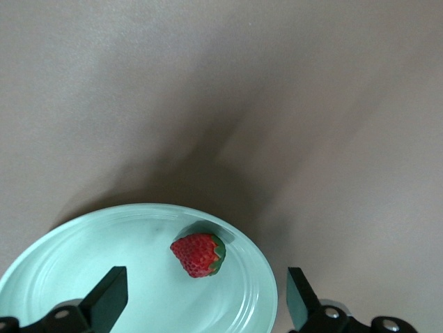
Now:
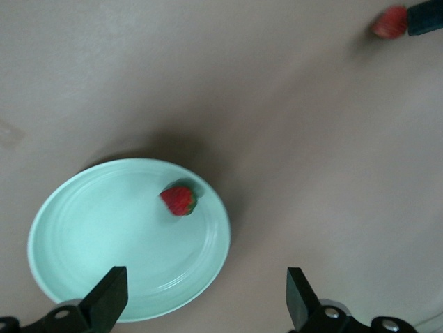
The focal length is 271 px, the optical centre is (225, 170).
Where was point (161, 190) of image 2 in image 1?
[173, 238]
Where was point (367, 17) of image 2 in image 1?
out of view
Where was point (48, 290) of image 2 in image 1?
out of view
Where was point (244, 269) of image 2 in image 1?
hidden
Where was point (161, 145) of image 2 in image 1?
[166, 176]
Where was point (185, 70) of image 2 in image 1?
[187, 60]
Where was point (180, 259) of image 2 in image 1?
[210, 322]
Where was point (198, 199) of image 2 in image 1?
[227, 245]
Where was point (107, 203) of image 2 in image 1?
[100, 263]
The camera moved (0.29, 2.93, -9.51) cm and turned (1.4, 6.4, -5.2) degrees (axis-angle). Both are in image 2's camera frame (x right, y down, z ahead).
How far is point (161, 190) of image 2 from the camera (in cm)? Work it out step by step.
Same point in image 1: (173, 238)
Lens distortion: small
Corrected for the turn = (173, 238) rotated by (-1.4, -6.4, 5.2) degrees = (134, 241)
Parallax in y = 241 - 190 = 51 px
Pixels from centre = 241 - 170 = 71 px
Depth = (focal length × move down - pixels from centre × move ahead) / parallax = (271 × 2.93 - 71 × (-9.51)) / 51 = (794.03 - (-675.21)) / 51 = 1469.24 / 51 = 28.8 cm
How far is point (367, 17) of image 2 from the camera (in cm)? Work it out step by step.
Same point in image 1: out of view, so can't triangulate
Estimated depth ≈ 29.1 cm
